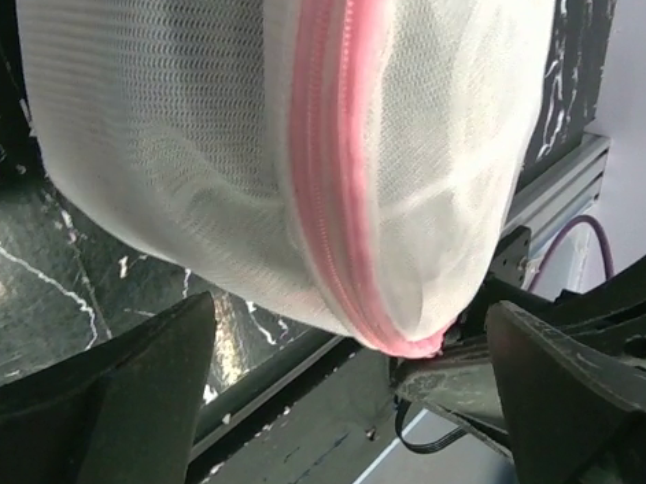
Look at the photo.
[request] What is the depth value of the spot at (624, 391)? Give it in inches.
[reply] About 3.4 in.
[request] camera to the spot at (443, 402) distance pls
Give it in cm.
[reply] About 18.8 cm.
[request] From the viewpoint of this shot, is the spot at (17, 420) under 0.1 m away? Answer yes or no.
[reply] Yes.
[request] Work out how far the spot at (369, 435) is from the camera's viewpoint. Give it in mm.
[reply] About 391 mm.
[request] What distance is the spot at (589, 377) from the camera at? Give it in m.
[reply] About 0.093 m.
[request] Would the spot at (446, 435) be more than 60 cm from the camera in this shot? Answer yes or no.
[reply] No.
